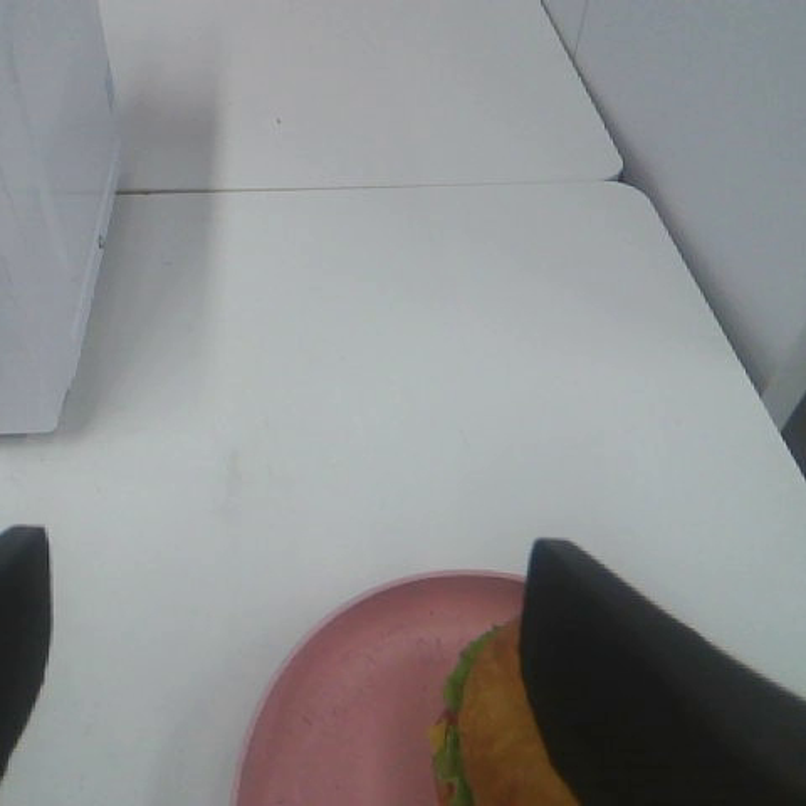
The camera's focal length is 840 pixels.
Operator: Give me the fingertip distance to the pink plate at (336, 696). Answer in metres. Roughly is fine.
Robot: approximately 0.26m
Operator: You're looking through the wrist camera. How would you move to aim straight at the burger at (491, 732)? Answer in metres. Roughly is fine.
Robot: 0.06m right, 0.13m down
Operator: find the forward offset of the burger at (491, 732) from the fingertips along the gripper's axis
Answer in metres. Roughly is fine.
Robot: approximately 0.12m
